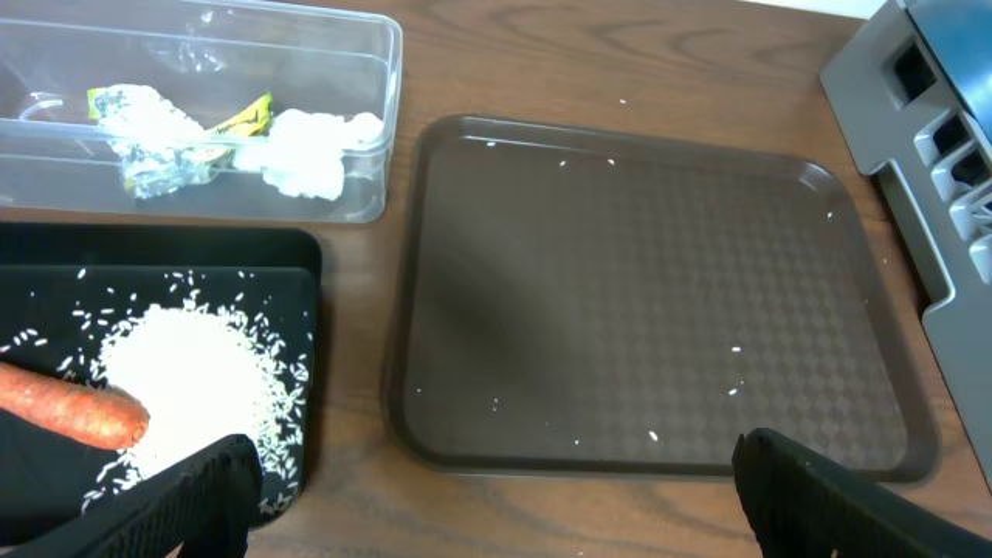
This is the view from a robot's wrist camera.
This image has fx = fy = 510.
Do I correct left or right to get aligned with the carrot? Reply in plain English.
Horizontally, the carrot is offset from the gripper to the left.
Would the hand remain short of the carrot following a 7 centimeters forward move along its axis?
yes
